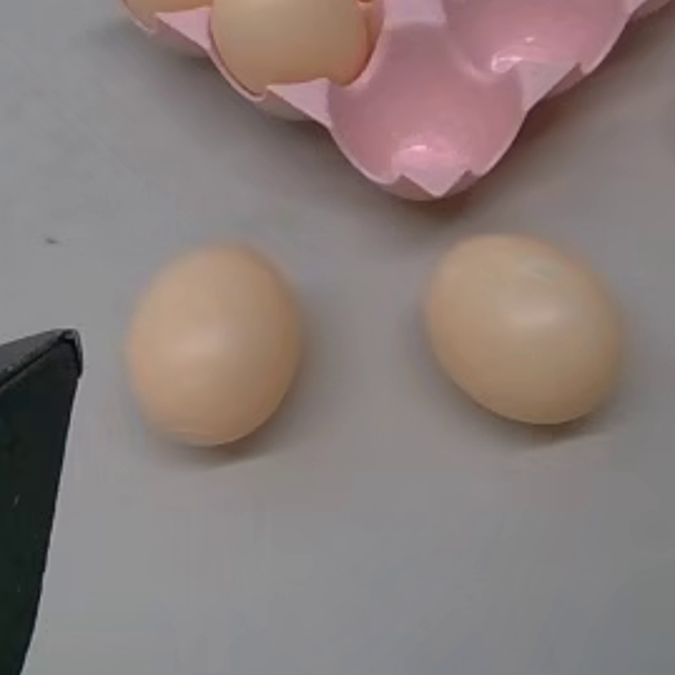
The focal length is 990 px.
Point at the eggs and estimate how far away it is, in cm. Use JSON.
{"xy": [214, 342], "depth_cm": 20.5}
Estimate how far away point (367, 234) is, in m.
0.258
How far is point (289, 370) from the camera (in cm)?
21.8
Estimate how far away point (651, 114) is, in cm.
27.8
